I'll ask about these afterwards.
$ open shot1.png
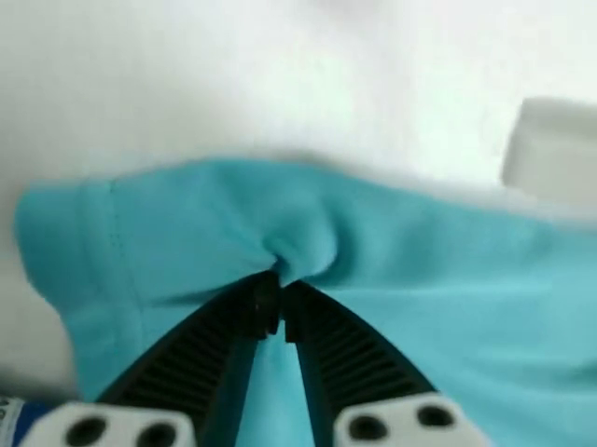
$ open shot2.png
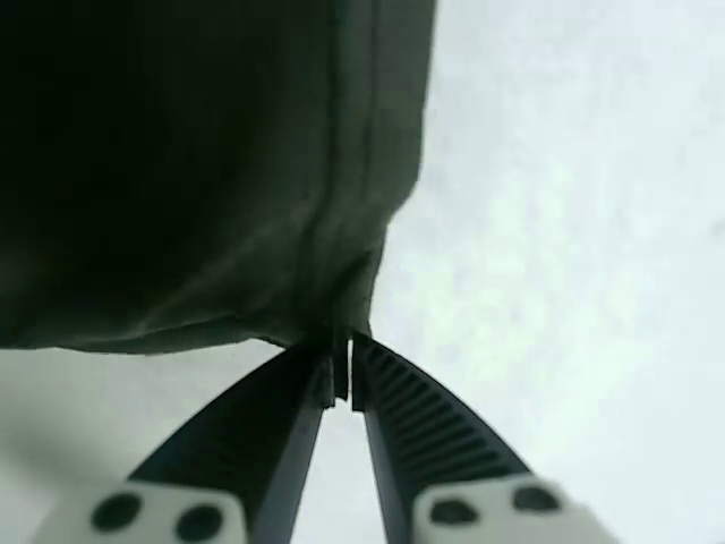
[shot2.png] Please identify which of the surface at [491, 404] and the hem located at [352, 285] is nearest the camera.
the hem located at [352, 285]

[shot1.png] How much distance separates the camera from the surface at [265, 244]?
13.1 centimetres

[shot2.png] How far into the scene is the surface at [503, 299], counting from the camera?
13.2 centimetres

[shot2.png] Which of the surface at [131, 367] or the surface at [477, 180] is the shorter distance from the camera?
the surface at [477, 180]

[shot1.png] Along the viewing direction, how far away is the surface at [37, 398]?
14.9 centimetres

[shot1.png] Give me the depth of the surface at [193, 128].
12.9 centimetres

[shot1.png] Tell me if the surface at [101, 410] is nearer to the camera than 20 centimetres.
yes

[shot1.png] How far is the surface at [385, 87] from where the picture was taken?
13.0 centimetres

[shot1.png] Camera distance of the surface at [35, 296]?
13.5 centimetres

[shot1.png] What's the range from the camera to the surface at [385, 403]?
7.8 centimetres

